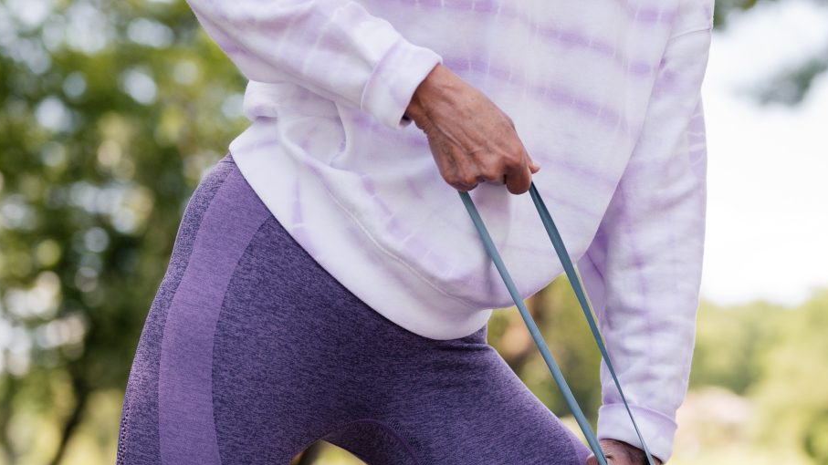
(1) Between the surface at (333, 316) and the sweatshirt hem at (350, 245), how far is it?
Solution: Around 0.06 m
(2) How far from the camera would you say the sweatshirt sleeve at (655, 254) is?
Solution: Around 1.55 m
(3) Camera-to-loop of resistance band range?
Solution: Around 1.45 m
(4) Estimate the distance from the camera to the sweatshirt cuff at (397, 82).
Solution: Around 1.34 m
(5) I want to know how far the loop of resistance band at (538, 336) is from the sweatshirt sleeve at (655, 254).
Solution: Around 0.17 m
(6) What depth does the camera see the surface at (577, 31) at?
Solution: Around 1.46 m
(7) What depth does the camera see the sweatshirt hem at?
Solution: Around 1.39 m
(8) From where this photo was taken, how far away is the surface at (205, 395)?
Solution: Around 1.37 m
